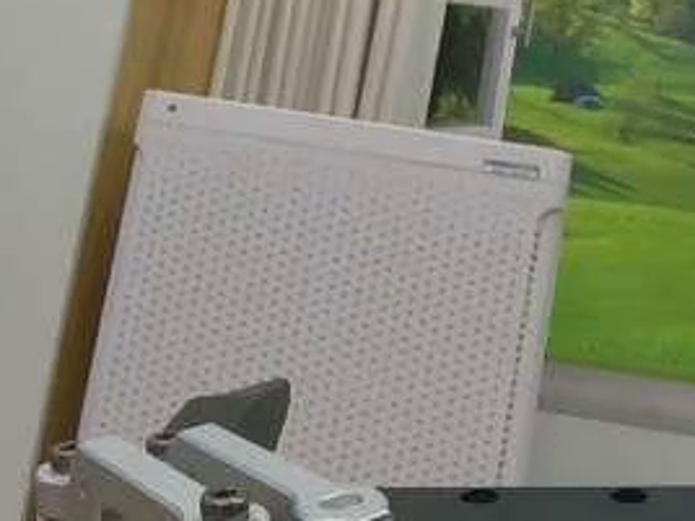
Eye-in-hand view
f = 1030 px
The camera sees point (623, 273) at a depth of 1.71m.
The distance separating point (623, 273) and point (532, 371) is roughly 0.55m.
Along the camera's viewing axis, point (97, 278) is 1.42m out.
The segment joining point (94, 403) and point (76, 343) has a length of 0.10m.
Between point (138, 159) and point (97, 278), the distance is 0.18m.
The estimated depth of point (94, 403) from the camera is 1.35m.
As far as I can tell, point (602, 206) is 1.72m from the camera.
The estimated depth of point (138, 159) from the camera is 1.35m.
